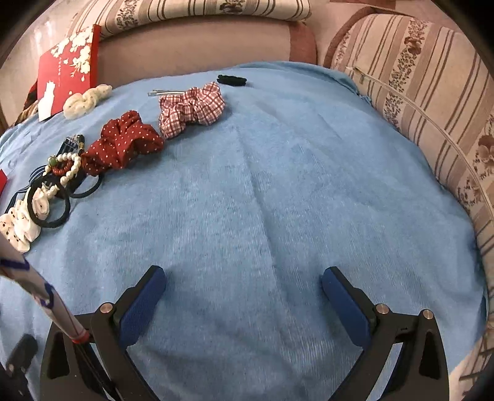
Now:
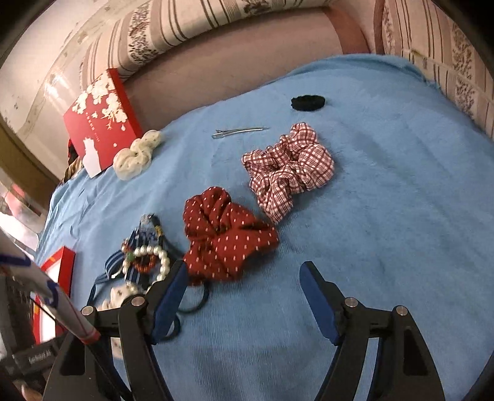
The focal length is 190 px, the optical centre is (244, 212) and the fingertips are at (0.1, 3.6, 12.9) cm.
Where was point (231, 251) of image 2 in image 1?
[125, 139]
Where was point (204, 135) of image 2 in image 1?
[142, 93]
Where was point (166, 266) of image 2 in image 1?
[77, 167]
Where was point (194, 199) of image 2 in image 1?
[114, 119]
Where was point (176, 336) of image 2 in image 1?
[64, 221]
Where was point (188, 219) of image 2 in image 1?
[105, 127]
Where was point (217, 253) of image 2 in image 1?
[115, 144]
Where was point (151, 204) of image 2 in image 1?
[82, 131]
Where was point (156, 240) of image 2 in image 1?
[77, 151]
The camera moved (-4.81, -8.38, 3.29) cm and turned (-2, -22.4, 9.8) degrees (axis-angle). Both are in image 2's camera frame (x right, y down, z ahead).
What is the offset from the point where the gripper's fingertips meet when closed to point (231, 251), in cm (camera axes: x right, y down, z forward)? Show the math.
In image 1: (125, 139)
Lens distortion: too large to triangulate
Depth by eye ≈ 13.4 cm
Right of the camera = (x - centre x) × depth / focal length = (231 - 244) × 13.4 / 190 = -0.9 cm
Down from the camera = (y - centre y) × depth / focal length = (251 - 212) × 13.4 / 190 = 2.8 cm
Offset = (right, down, depth) - fingertips = (-0.9, 2.8, 13.4) - (0.1, 3.6, 12.9) = (-1.0, -0.8, 0.5) cm
Between the fingers? maybe
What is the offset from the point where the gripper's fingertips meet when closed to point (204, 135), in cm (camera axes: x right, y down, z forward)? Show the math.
In image 1: (142, 93)
Lens distortion: too large to triangulate
Depth by eye ≈ 28.9 cm
Right of the camera ≈ -6.4 cm
Down from the camera ≈ -12.6 cm
Offset = (right, down, depth) - fingertips = (-6.4, -12.6, 28.9) - (0.1, 3.6, 12.9) = (-6.5, -16.2, 16.0) cm
Between the fingers? no
